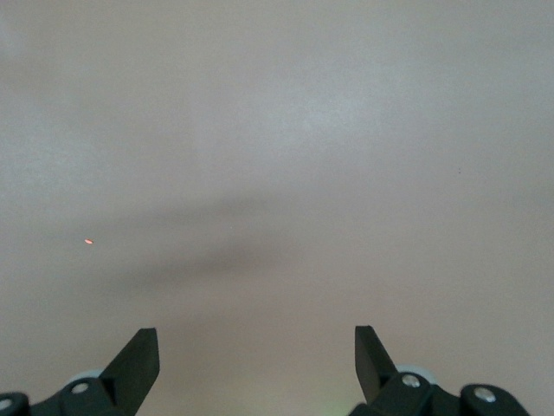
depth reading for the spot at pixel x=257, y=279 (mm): 646
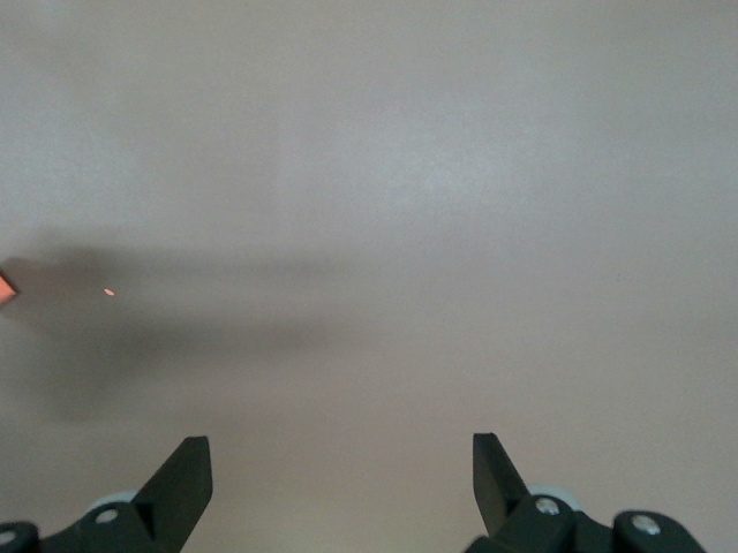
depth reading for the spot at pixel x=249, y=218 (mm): 595
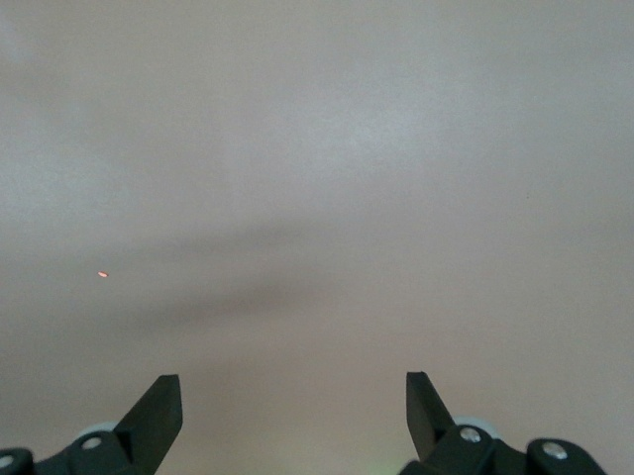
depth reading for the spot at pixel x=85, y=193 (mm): 601
